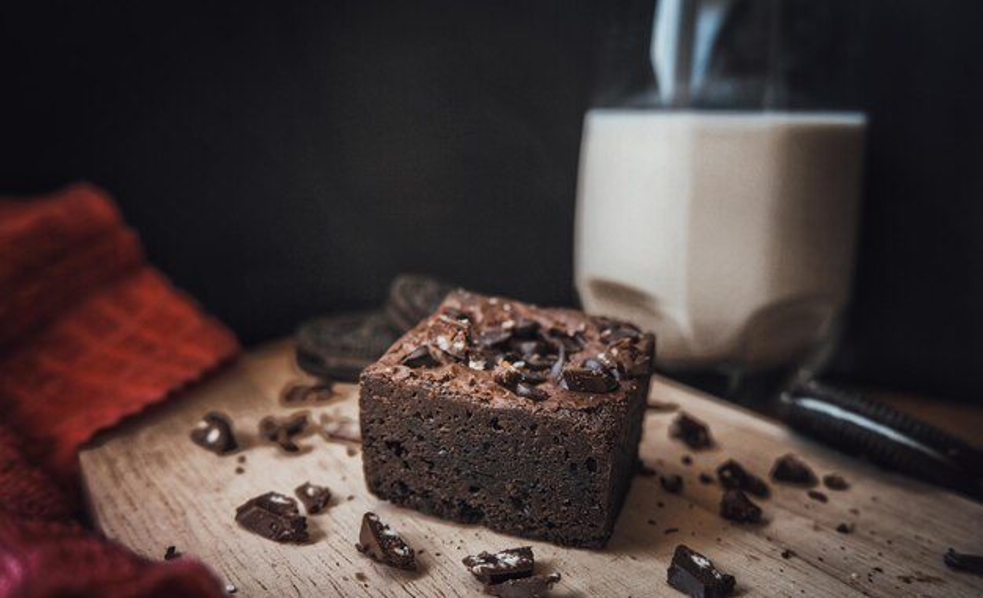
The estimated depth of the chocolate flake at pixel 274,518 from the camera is 22 cm.
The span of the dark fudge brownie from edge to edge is 6 cm.
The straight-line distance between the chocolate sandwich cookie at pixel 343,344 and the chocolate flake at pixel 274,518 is 9 cm.
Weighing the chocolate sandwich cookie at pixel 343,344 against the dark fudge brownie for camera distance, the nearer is the dark fudge brownie.
